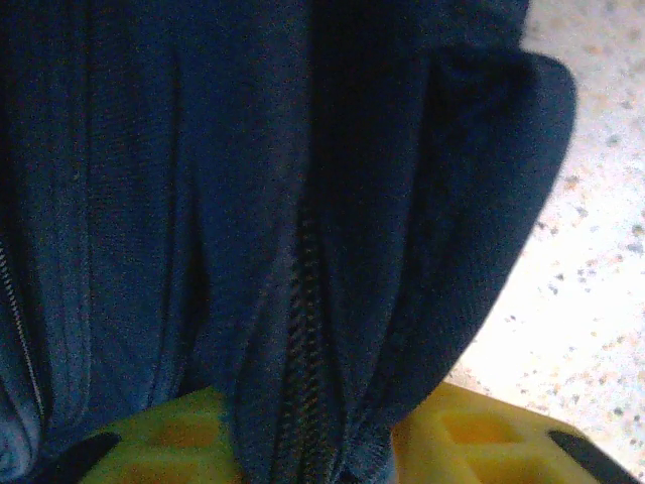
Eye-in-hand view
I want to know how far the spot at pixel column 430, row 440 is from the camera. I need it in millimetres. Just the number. 61
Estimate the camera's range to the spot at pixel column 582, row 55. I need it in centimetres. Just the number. 8.3
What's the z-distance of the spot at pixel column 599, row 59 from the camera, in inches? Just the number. 3.2
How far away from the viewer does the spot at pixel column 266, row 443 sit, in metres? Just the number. 0.068
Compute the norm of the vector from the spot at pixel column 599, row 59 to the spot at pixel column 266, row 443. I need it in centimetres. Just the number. 10.1
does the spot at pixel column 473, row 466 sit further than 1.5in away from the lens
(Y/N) Y
